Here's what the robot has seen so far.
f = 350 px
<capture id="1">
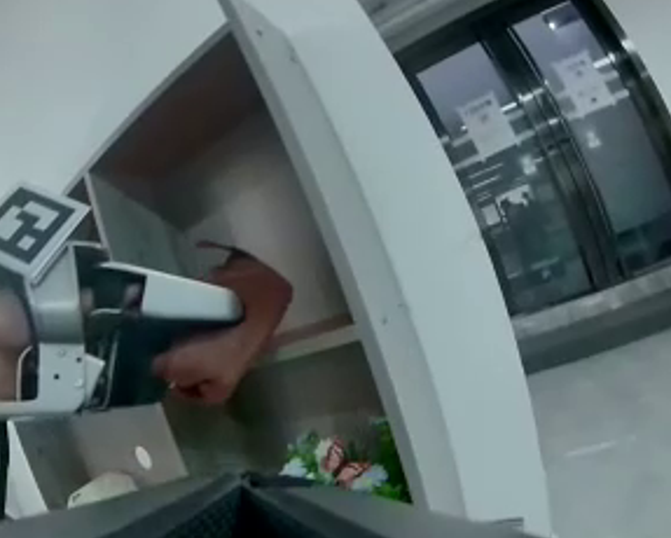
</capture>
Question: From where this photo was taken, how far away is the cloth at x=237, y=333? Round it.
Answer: 9 in.

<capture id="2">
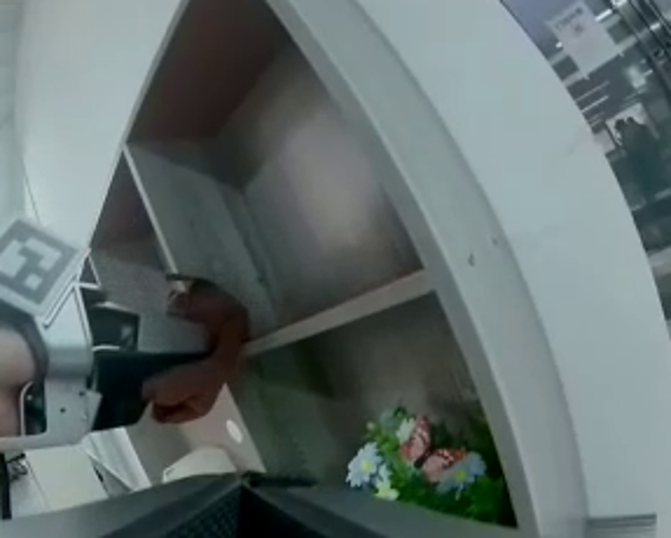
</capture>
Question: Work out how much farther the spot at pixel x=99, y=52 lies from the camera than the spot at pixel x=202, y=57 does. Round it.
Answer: 13 in.

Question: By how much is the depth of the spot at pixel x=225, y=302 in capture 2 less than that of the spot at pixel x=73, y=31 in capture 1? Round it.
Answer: 9 in.

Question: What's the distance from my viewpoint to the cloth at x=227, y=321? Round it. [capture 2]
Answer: 12 in.

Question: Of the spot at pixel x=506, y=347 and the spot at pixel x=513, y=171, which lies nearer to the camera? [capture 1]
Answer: The spot at pixel x=506, y=347.

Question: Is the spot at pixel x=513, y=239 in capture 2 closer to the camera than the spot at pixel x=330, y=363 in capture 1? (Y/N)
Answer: Y.

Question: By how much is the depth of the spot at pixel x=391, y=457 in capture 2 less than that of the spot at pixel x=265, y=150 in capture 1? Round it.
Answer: 7 in.

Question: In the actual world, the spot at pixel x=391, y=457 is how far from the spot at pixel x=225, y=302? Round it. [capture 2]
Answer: 8 in.

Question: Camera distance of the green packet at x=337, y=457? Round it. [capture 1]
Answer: 12 in.

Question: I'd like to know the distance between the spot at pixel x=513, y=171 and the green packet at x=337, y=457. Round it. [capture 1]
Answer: 120 in.

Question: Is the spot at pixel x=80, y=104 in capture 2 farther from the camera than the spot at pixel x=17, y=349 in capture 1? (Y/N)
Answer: Y.

